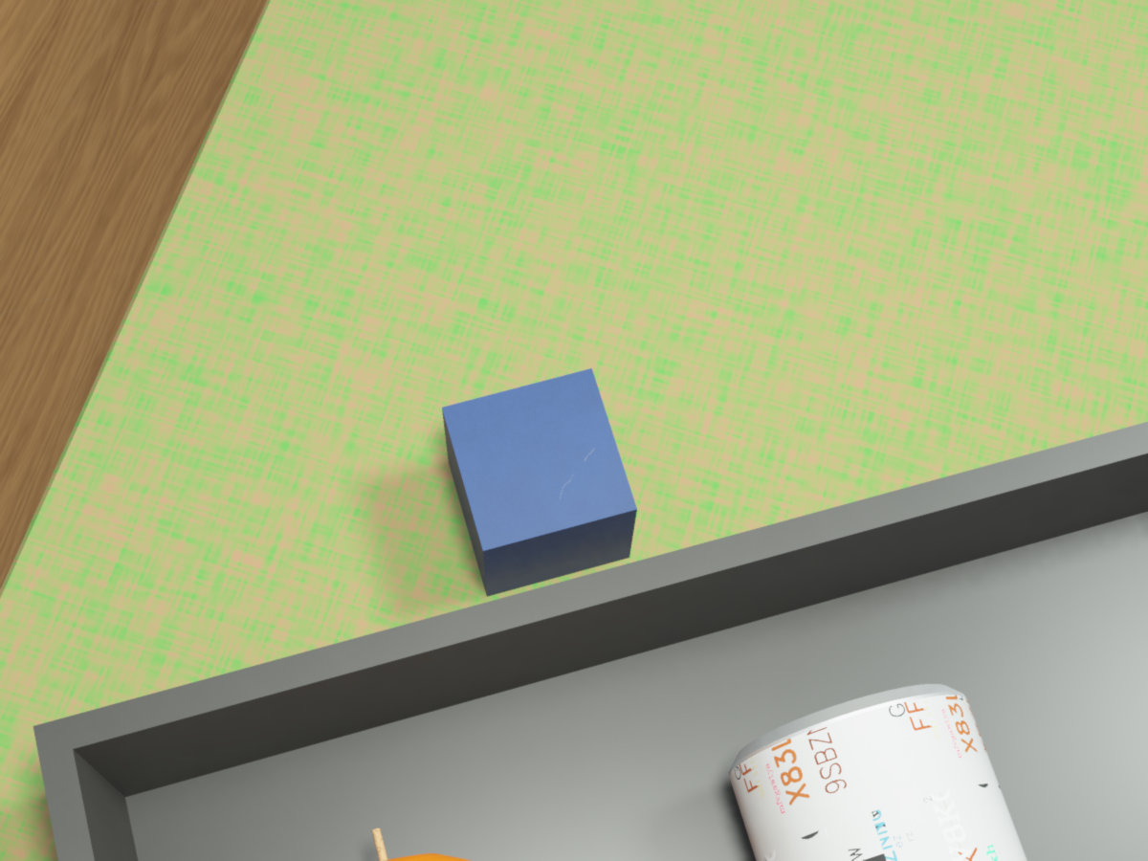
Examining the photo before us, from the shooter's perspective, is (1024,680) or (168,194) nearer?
(1024,680)

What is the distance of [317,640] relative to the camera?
0.609 m

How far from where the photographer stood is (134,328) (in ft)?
2.128

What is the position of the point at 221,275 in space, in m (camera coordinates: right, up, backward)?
(-0.123, 0.054, -0.657)

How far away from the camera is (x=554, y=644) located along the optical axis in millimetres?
565

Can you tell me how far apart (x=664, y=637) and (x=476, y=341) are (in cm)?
12.7

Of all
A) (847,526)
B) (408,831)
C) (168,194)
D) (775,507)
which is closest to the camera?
(847,526)

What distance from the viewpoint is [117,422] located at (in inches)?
25.03

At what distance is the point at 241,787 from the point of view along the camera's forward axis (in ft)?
1.931

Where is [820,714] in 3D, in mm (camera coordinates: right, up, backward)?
(70, -80, -531)

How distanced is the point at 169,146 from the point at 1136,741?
94.7 centimetres

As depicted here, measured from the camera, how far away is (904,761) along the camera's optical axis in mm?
522

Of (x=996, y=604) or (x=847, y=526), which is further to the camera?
(x=996, y=604)

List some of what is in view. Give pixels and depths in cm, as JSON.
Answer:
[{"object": "block", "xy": [540, 481], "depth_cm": 57.9}]

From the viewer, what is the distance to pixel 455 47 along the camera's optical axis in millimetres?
693

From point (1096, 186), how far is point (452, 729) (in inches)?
11.91

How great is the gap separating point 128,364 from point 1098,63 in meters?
0.369

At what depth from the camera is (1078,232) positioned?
2.198 feet
